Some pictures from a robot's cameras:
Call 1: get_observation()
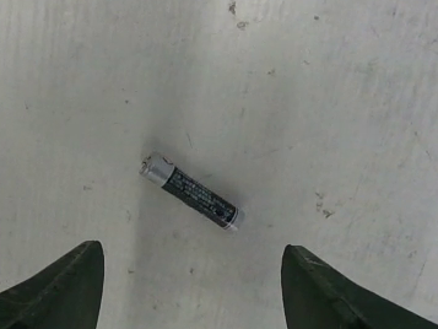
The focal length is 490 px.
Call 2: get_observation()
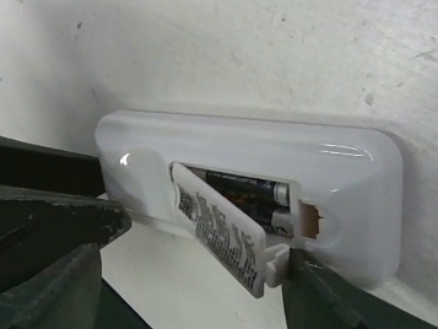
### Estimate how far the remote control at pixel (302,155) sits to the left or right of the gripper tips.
right 33 mm

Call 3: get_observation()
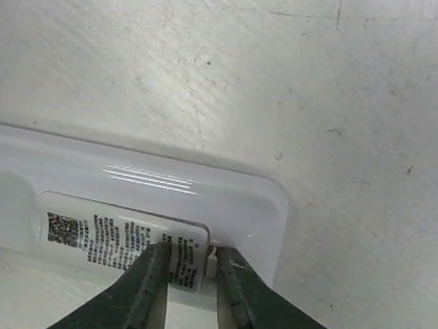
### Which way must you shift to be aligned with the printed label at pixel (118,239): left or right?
left

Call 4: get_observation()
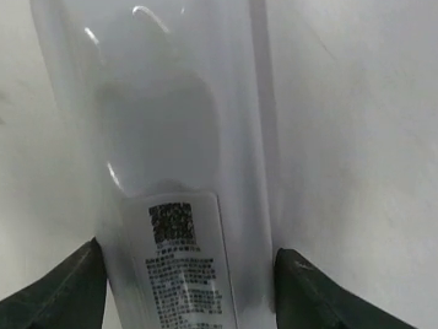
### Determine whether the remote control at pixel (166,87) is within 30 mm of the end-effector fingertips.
no

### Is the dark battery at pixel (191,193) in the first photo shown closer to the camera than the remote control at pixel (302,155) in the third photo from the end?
no

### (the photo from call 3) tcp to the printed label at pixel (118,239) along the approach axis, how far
6 mm

